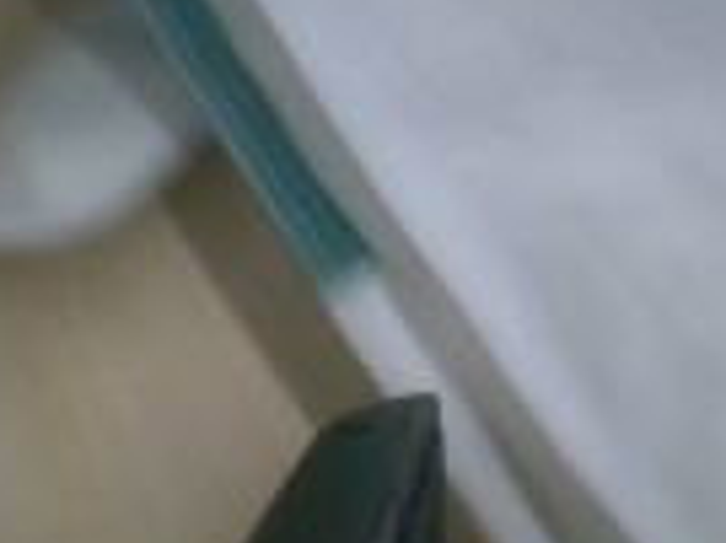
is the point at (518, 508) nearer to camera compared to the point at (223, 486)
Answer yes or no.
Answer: Yes
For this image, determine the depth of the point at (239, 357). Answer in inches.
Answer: 5.2in
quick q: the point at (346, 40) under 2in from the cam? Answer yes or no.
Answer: No
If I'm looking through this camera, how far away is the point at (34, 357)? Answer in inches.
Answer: 5.1in
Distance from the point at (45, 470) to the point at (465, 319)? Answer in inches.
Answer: 2.1in
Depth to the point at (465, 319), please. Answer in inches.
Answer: 3.7in
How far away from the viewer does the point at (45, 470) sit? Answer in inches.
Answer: 5.0in
